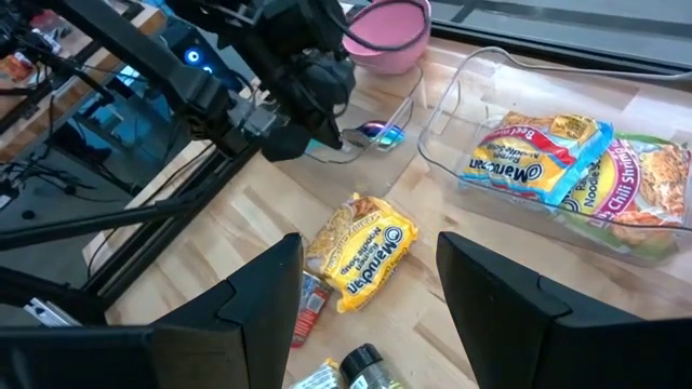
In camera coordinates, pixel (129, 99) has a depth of two hundred seventy-nine centimetres.
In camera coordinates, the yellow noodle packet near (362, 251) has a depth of forty centimetres.
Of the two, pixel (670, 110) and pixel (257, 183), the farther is pixel (257, 183).
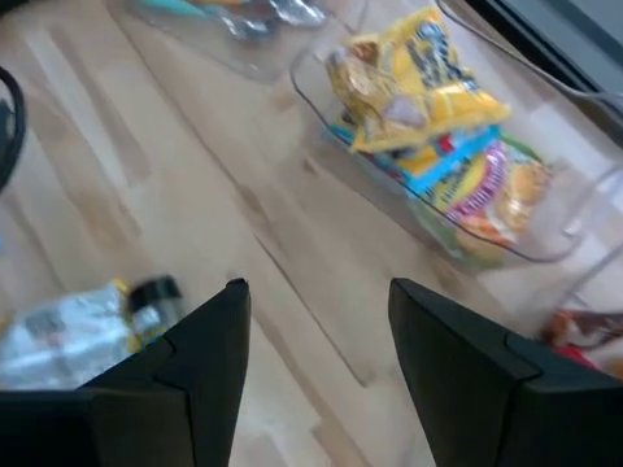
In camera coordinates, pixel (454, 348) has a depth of eight centimetres.
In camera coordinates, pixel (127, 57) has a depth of forty-six centimetres.
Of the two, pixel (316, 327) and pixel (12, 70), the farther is pixel (12, 70).
